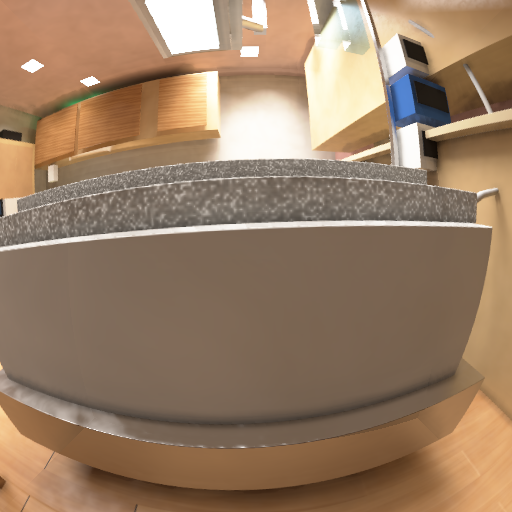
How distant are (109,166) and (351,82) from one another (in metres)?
4.149

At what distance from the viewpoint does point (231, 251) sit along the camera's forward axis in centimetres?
26.4

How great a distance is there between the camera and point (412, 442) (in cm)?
32.7

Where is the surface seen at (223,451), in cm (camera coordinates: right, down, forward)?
(-5.1, 30.5, 28.4)

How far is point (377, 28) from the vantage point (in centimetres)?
101.5

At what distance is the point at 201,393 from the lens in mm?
311

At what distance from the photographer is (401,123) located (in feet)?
3.340

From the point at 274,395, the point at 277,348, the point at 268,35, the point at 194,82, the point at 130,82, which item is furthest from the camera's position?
the point at 130,82

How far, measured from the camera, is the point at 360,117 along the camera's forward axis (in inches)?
65.44

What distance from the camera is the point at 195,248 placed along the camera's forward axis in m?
0.261

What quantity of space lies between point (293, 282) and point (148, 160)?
4.328 meters

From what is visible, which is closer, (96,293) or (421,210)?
(96,293)

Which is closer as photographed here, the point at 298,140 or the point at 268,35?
the point at 268,35

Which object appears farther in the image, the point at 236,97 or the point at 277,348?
the point at 236,97

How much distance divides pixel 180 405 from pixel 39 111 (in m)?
5.851

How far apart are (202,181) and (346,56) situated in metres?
2.395

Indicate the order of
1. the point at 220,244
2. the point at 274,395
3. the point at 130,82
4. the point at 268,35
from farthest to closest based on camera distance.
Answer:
the point at 130,82
the point at 268,35
the point at 274,395
the point at 220,244

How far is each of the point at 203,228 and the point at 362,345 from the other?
0.269m

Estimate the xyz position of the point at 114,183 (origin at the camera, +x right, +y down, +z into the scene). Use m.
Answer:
(-0.294, -0.150, 0.422)

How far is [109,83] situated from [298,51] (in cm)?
321.5

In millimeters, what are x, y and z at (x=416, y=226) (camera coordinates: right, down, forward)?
(213, -39, 268)

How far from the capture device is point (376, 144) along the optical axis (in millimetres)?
2416

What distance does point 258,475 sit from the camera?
1.019 feet
